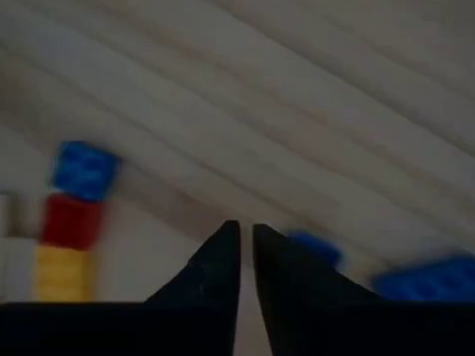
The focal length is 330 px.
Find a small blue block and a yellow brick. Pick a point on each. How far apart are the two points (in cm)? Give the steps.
Small blue block: pixel (86, 171), depth ≈ 20.9 cm
Yellow brick: pixel (63, 266), depth ≈ 21.6 cm
Offset across the image ≈ 6.7 cm
Depth offset = 21.6 - 20.9 = 0.7 cm
Distance = √(offset across the image² + depth offset²) = √(6.7² + 0.7²) = 6.7 cm
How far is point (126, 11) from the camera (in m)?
0.219
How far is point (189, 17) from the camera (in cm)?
21.7
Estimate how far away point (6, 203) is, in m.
0.225
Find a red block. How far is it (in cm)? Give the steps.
Position in the image: (72, 214)
Edge pixels: (44, 217), (100, 227)
Size in the image = √((100 - 44)² + (227 - 217)²) = 57 px
Actual size ≈ 3.6 cm
Distance = focal length · actual size / size in the image = 330 · 3.6 / 57 = 20.8 cm
